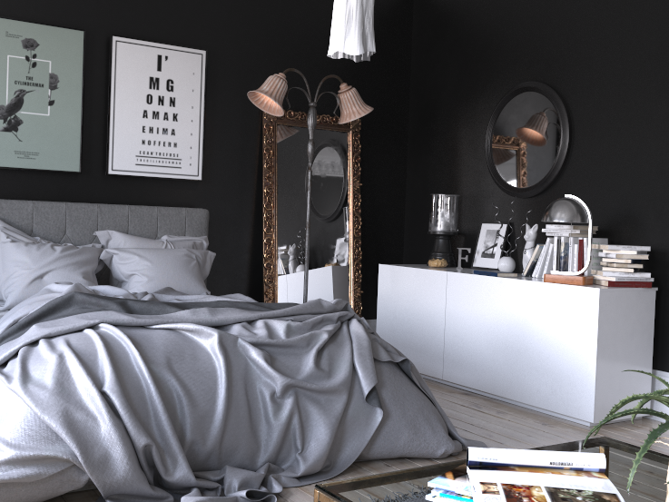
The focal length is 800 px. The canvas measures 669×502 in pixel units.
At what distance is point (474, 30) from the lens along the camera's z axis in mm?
6932

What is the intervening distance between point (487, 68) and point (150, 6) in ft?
9.21

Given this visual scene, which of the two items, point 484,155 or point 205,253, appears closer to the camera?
point 205,253

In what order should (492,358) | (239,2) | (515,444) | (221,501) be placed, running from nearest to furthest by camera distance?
1. (221,501)
2. (515,444)
3. (492,358)
4. (239,2)

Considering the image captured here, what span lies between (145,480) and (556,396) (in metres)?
2.91

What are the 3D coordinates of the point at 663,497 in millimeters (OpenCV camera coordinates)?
(829, 620, 2014)

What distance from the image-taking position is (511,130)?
21.3 feet

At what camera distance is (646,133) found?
5418 mm

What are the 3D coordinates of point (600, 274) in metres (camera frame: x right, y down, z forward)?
(1.74, 0.15, 5.22)

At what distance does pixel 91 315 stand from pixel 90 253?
69.0 inches

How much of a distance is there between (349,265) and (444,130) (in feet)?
4.92

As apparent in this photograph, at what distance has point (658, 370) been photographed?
209 inches

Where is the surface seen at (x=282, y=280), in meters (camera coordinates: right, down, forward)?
(-0.44, 0.25, 6.92)

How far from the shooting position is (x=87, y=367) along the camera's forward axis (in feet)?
11.7

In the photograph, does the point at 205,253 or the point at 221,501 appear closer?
the point at 221,501

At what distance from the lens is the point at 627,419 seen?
5248 millimetres

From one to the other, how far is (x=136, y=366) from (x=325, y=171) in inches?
151

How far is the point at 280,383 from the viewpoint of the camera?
12.7 ft

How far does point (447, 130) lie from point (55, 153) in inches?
131

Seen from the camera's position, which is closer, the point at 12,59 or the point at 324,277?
the point at 12,59

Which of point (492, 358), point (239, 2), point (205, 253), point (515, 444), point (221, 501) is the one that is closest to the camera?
point (221, 501)

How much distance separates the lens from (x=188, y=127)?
6.52 metres

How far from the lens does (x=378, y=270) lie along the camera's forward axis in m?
7.62
